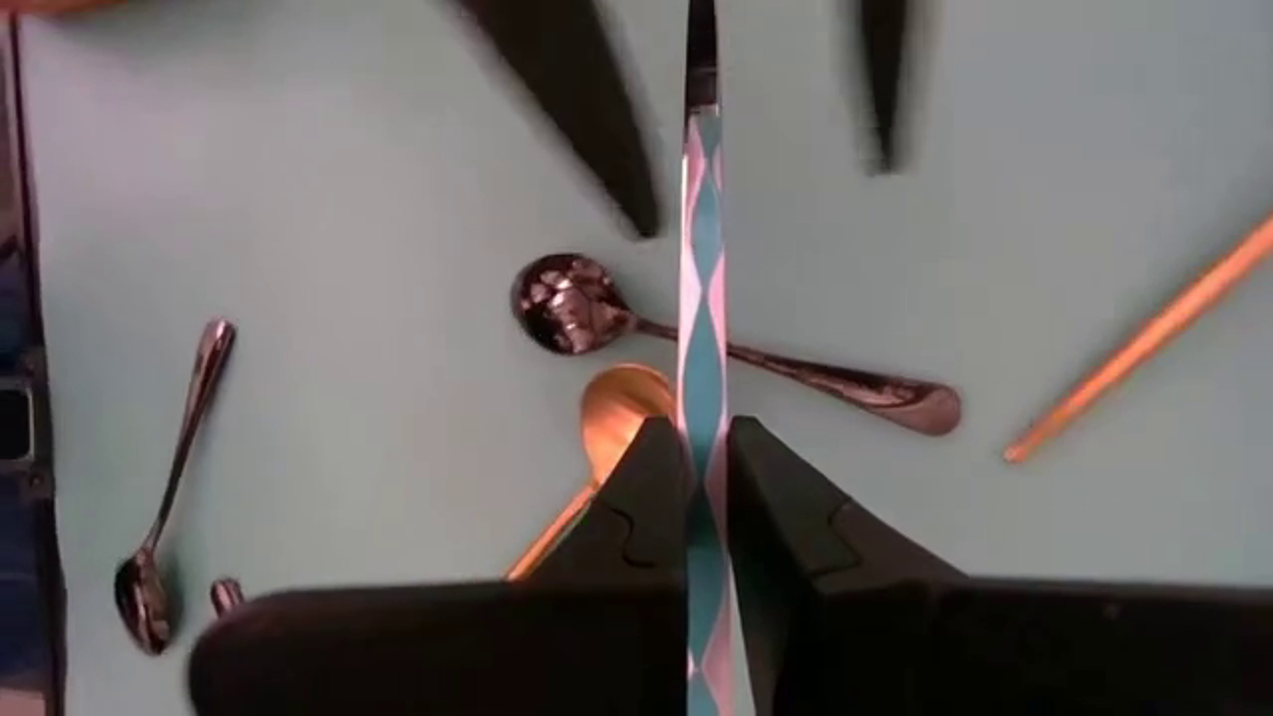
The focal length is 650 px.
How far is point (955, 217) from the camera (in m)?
0.21
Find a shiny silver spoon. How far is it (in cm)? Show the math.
Pixel: (140, 579)
Edge pixels: (135, 641), (200, 336)
Span in the image = √((200 - 135)² + (641 - 336)²) = 312 px
Actual span ≈ 15.3 cm
Depth = focal length × actual span / span in the image = 650 × 15.3 / 312 = 31.9 cm
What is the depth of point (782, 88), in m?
0.23
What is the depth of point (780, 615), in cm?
6.6
